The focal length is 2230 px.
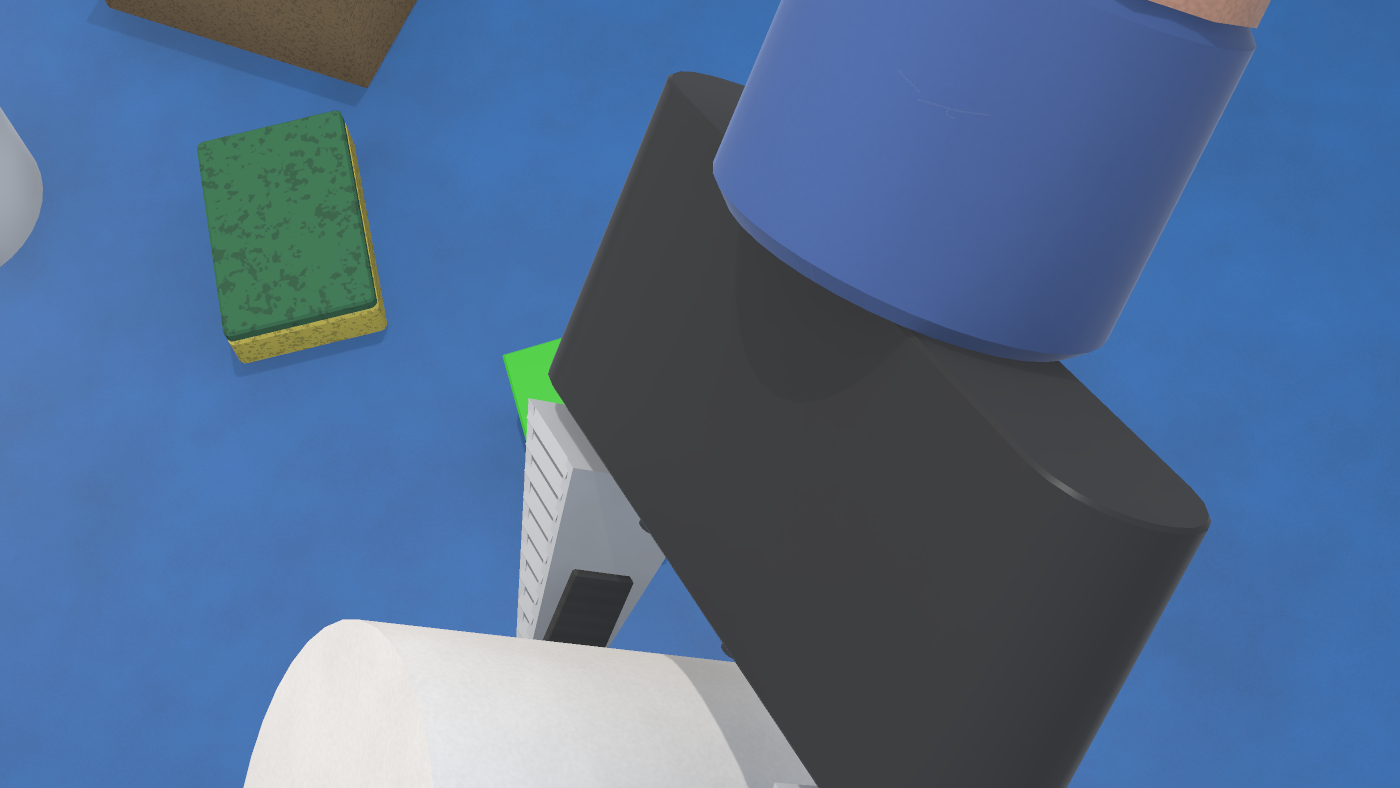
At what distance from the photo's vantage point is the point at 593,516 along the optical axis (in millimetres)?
385

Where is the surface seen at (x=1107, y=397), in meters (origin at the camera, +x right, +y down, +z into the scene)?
(0.147, 0.001, 0.806)

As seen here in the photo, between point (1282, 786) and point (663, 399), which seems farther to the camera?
point (1282, 786)

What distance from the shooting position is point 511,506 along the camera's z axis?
2.650 feet

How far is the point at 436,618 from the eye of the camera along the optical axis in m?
0.791

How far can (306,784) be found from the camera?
35.6 centimetres

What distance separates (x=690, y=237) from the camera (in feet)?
1.165

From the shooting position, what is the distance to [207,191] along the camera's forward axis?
851 millimetres

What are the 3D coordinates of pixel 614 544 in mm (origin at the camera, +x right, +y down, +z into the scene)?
(-15, 26, 390)

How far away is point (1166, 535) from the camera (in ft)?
0.894

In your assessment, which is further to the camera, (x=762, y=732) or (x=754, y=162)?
(x=762, y=732)

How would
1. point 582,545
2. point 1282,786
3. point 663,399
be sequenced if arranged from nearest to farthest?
point 663,399 → point 582,545 → point 1282,786

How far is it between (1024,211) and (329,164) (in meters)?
0.592

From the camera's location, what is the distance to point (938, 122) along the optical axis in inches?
11.39

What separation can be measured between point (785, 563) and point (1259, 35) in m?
0.612

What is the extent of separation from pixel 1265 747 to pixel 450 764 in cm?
48.3

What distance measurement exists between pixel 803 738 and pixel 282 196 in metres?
0.581
